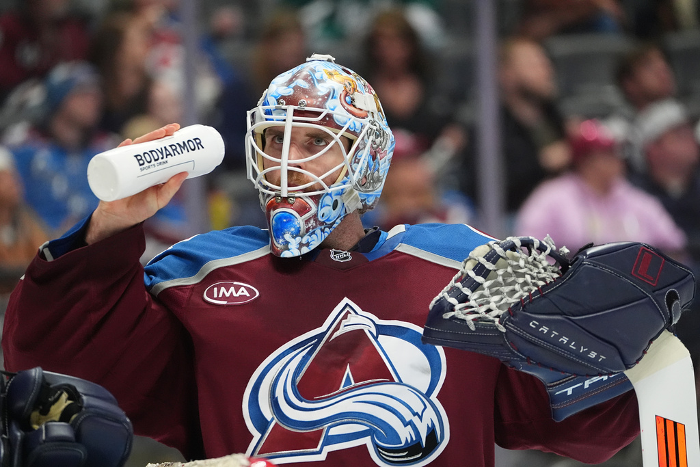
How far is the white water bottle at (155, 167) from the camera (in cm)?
1033.0
